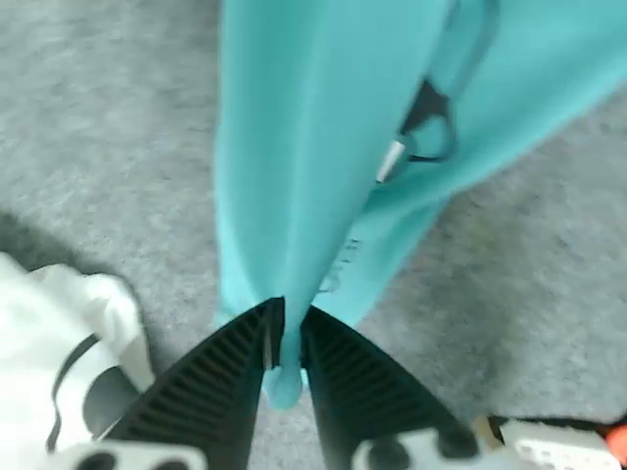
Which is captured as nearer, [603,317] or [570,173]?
[570,173]

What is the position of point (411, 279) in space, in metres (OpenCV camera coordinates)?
(0.051, 0.023, 0.228)

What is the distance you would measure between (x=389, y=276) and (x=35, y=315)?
166 millimetres

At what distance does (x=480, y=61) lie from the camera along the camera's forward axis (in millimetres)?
189

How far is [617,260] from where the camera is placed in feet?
0.718

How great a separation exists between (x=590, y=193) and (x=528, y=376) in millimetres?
102

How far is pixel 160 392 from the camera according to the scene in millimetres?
91

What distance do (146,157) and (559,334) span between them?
22.9 centimetres

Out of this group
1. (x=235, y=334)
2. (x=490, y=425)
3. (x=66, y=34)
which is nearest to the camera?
(x=235, y=334)

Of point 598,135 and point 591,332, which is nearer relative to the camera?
point 598,135

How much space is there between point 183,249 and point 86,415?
0.284ft

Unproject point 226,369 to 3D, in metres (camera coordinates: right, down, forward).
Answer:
(-0.019, 0.031, 0.101)

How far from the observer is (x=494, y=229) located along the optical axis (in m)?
0.217

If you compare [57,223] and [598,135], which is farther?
[57,223]

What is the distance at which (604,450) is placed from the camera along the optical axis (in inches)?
9.40

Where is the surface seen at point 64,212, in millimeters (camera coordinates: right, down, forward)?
(-126, -11, 226)

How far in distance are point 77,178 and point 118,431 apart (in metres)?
0.174

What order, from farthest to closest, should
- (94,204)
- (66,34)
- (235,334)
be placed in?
(94,204) > (66,34) > (235,334)

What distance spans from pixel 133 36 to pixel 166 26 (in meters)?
0.016

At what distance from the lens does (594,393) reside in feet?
0.793

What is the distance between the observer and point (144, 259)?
0.759ft

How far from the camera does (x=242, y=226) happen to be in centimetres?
19.4

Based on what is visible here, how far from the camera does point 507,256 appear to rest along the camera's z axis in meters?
0.221
